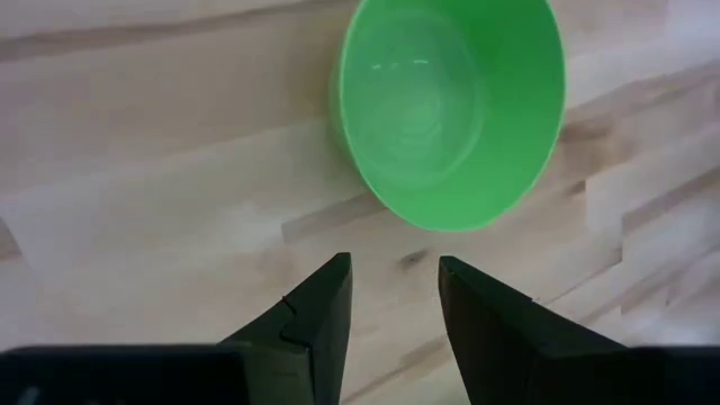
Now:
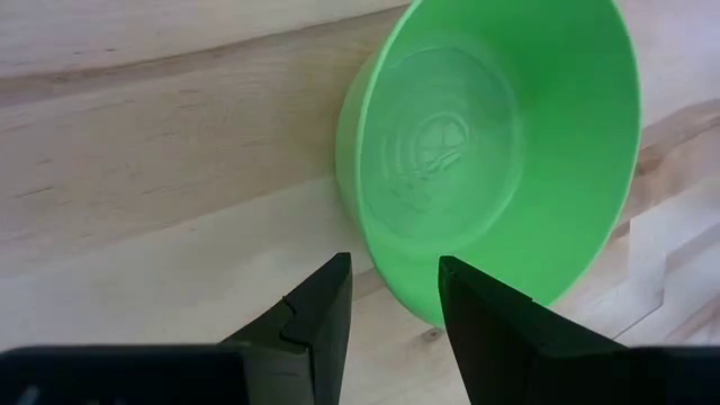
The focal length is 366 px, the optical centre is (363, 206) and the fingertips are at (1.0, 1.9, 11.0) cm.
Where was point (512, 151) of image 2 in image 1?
[474, 109]
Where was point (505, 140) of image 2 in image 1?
[467, 98]
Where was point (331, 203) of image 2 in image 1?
[323, 139]
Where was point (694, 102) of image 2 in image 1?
[639, 80]
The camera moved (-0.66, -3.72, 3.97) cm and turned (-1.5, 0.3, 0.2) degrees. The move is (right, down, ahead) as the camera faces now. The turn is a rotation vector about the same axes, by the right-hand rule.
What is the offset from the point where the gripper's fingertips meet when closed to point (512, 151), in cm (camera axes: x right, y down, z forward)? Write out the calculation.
In image 1: (474, 109)
Lens distortion: small
Corrected for the turn = (474, 109) rotated by (1.5, -0.3, -0.2) degrees = (472, 98)
Shift in y = 98 − 151 = -53 px
Pixels from centre = 98 − 206 = -108 px
Depth = (focal length × move down − pixels from centre × move ahead) / shift = (366 × (-3.72) − (-108) × 3.97) / (-53) = (-1361.52 − (-428.76)) / (-53) = -932.76 / (-53) = 17.6 cm
Right of the camera = (x − centre x) × depth / focal length = (512 − 363) × 17.6 / 366 = 7.2 cm
Down from the camera = (y − centre y) × depth / focal length = (151 − 206) × 17.6 / 366 = -2.6 cm
Offset = (right, down, depth) − fingertips = (7.2, -2.6, 17.6) − (1.0, 1.9, 11.0) = (6.2, -4.5, 6.6) cm
Between the fingers? no
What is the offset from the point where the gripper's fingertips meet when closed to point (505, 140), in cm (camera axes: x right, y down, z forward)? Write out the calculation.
In image 1: (467, 98)
Lens distortion: small
Corrected for the turn = (467, 98) rotated by (1.5, -0.3, -0.2) degrees = (465, 87)
Shift in y = 87 − 140 = -53 px
Pixels from centre = 87 − 206 = -119 px
Depth = (focal length × move down − pixels from centre × move ahead) / shift = (366 × (-3.72) − (-119) × 3.97) / (-53) = (-1361.52 − (-472.43)) / (-53) = -889.09 / (-53) = 16.8 cm
Right of the camera = (x − centre x) × depth / focal length = (505 − 363) × 16.8 / 366 = 6.5 cm
Down from the camera = (y − centre y) × depth / focal length = (140 − 206) × 16.8 / 366 = -3.0 cm
Offset = (right, down, depth) − fingertips = (6.5, -3.0, 16.8) − (1.0, 1.9, 11.0) = (5.5, -4.9, 5.8) cm
Between the fingers? no
